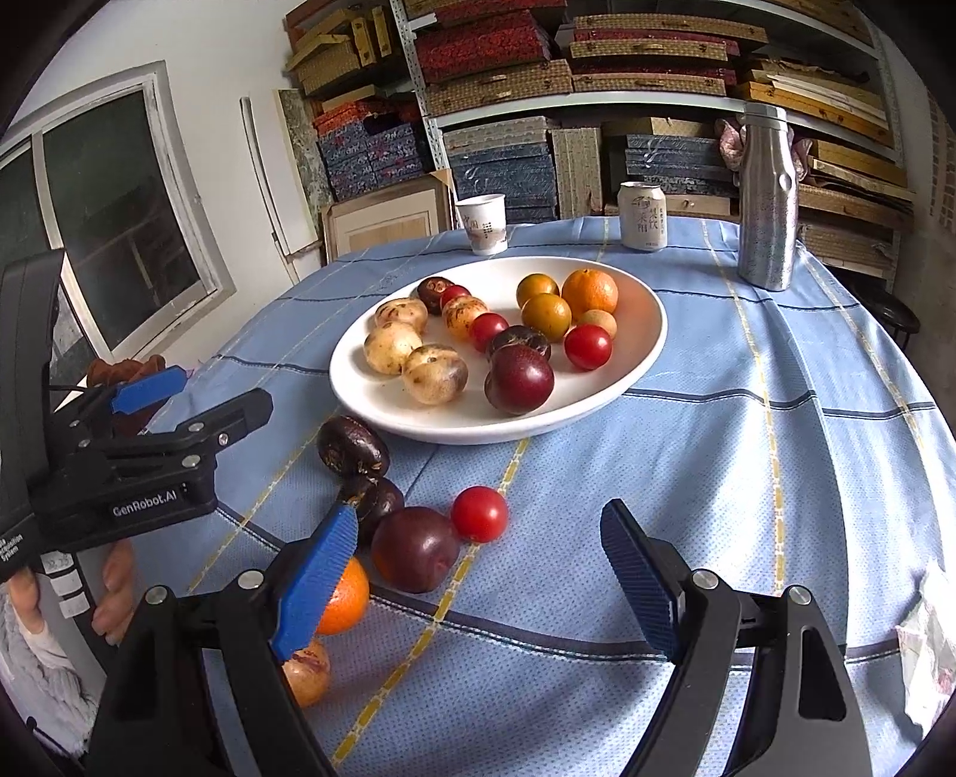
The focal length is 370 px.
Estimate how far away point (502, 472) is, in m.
0.20
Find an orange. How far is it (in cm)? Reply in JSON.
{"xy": [346, 605], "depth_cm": 12.8}
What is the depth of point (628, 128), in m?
0.95
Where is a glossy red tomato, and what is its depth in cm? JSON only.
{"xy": [479, 511], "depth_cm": 16.1}
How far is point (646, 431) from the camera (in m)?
0.20
